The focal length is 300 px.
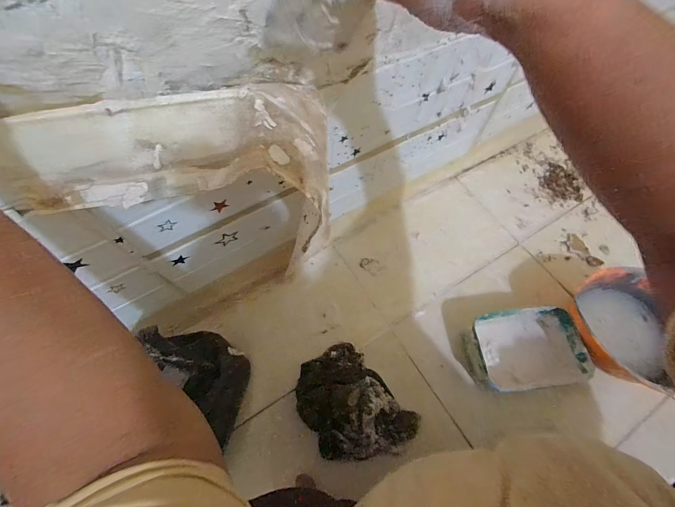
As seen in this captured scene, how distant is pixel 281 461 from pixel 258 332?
0.777 feet

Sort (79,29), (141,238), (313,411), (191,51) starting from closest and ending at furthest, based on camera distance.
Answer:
1. (79,29)
2. (191,51)
3. (141,238)
4. (313,411)

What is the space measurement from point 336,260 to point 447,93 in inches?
16.00

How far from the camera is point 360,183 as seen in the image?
0.598 meters

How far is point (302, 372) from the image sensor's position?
1.986 ft

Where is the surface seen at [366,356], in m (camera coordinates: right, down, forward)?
(0.060, 0.216, 0.639)

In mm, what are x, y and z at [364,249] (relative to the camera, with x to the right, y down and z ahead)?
(66, -9, 742)

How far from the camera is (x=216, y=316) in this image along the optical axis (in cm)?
64.3

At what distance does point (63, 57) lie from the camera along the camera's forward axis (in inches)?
8.60

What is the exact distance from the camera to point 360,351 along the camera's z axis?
642 millimetres

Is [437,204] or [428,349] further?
[437,204]

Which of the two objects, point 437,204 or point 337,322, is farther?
point 437,204

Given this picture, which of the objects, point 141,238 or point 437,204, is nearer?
point 141,238

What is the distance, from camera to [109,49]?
0.753 ft

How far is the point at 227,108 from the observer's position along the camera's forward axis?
0.864 ft

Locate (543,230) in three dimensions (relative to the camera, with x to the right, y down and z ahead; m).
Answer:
(0.540, -0.061, 0.796)

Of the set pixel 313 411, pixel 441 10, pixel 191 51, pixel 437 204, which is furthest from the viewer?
pixel 437 204

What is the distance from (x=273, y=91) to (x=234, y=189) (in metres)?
0.179

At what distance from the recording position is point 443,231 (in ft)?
2.570

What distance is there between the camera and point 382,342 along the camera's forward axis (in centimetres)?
65.4

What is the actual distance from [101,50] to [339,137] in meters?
0.290

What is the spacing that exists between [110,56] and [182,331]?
48.7 cm

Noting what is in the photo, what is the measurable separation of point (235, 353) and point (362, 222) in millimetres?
411
